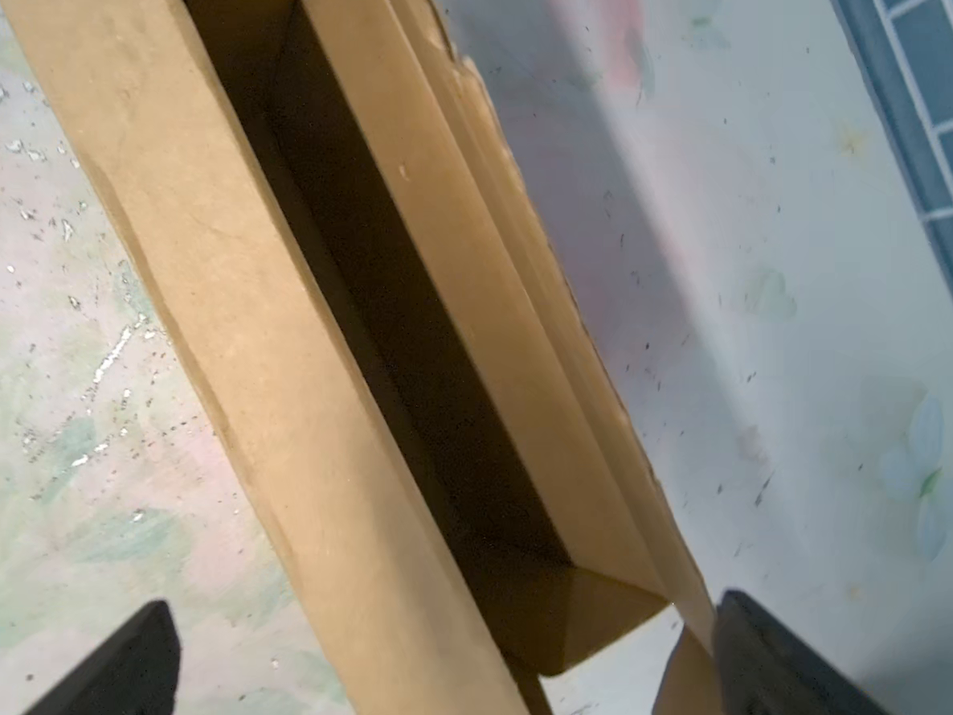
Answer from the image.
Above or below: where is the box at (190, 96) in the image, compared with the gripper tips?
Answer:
above
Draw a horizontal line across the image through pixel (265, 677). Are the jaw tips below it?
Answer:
no
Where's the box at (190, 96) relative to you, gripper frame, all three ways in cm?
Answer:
left: 7.0, up: 6.9 and forward: 10.9
